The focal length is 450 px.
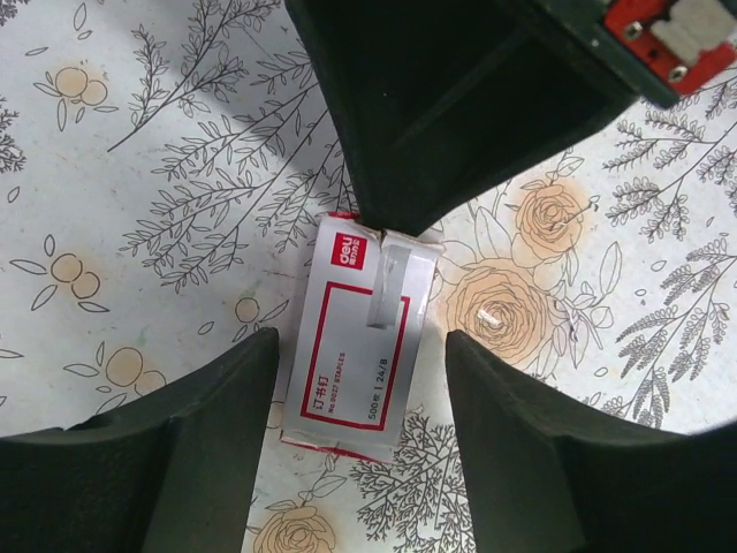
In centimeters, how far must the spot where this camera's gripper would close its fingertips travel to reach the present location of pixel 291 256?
3.6

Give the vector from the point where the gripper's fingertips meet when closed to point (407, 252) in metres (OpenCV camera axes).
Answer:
(0.015, -0.028, -0.012)

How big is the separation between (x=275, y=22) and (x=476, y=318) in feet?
0.413

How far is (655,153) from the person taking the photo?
0.174m

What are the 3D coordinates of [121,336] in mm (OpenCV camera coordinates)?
(-81, 18, 145)

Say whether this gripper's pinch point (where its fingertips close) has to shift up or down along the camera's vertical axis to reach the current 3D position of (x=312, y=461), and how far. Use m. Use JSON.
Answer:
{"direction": "down", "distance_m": 0.042}

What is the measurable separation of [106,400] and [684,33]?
168 millimetres

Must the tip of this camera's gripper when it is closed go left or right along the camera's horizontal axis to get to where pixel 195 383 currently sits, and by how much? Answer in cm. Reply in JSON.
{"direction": "left", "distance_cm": 3.5}

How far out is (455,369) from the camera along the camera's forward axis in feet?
0.437

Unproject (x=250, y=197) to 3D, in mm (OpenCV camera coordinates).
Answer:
(-41, -29, 152)

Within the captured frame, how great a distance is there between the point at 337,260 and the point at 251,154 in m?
0.050

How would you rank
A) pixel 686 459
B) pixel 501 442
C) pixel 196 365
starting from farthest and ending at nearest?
pixel 196 365 > pixel 501 442 > pixel 686 459

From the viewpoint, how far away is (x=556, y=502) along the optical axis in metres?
0.062

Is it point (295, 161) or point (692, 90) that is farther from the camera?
point (295, 161)

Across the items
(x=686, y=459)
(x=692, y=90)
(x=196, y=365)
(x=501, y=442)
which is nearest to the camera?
(x=686, y=459)

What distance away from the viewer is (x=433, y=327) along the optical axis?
0.159 meters

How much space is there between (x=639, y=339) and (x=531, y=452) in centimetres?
12.5

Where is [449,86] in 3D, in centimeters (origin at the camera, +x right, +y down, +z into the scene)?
(1.6, -3.9, 8.8)

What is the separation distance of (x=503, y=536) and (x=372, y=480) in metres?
0.075

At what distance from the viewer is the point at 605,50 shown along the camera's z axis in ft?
0.203

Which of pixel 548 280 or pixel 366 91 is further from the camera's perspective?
pixel 548 280

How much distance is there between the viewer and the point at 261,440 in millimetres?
127

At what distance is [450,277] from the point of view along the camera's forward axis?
0.527ft

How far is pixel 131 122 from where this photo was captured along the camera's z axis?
0.482 feet

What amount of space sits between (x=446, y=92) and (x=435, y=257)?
61 mm

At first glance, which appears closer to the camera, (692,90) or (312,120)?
(692,90)

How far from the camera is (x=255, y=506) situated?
149mm
